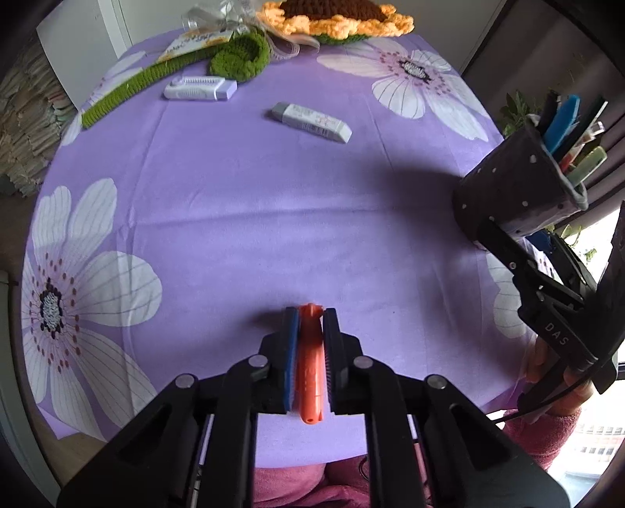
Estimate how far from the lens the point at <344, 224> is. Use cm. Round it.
15 centimeters
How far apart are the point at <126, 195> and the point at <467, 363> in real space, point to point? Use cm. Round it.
28 centimeters
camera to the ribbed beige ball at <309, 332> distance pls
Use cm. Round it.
No ribbed beige ball visible
